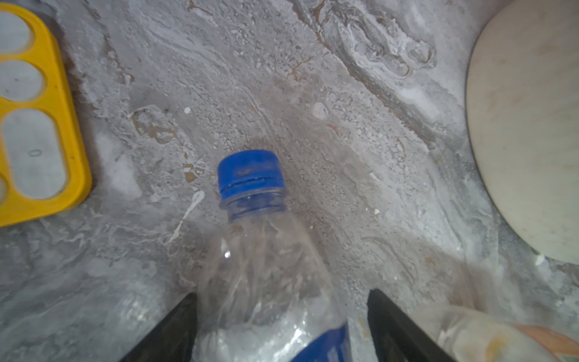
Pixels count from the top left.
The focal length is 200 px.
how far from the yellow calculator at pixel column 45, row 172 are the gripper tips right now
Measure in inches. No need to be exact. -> 4 inches.
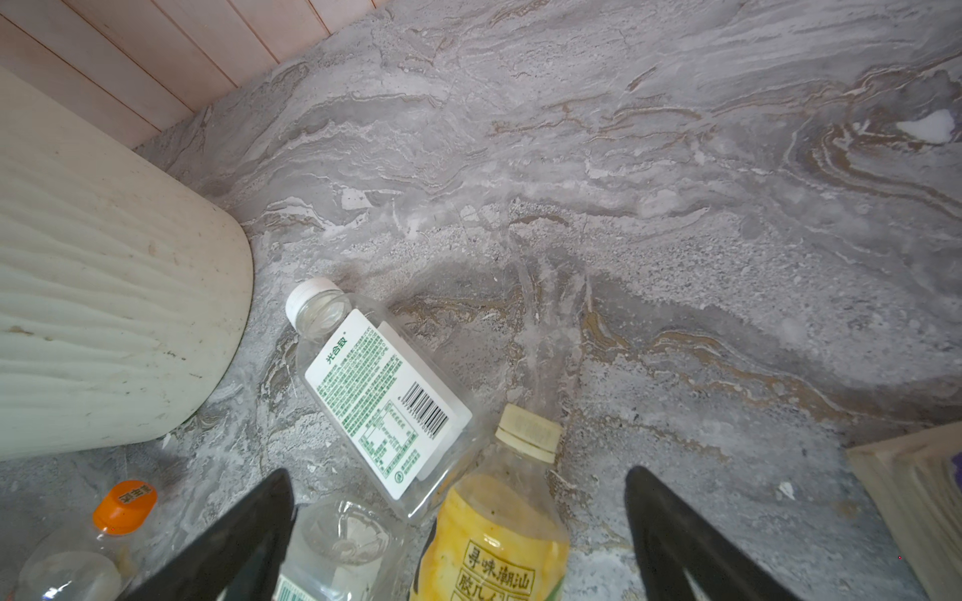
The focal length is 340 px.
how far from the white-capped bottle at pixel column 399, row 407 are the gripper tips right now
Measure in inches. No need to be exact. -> 4 inches.
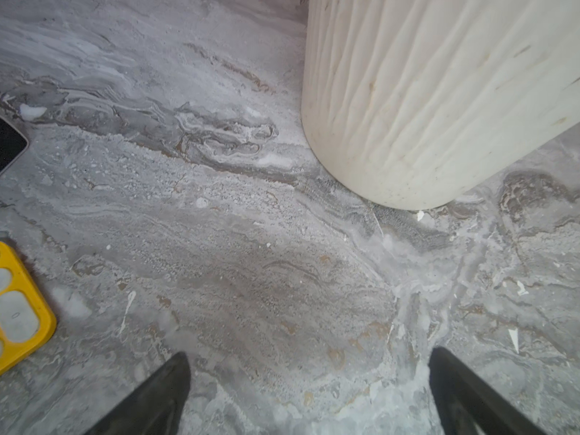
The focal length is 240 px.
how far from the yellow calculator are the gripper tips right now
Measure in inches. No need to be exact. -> 8 inches.
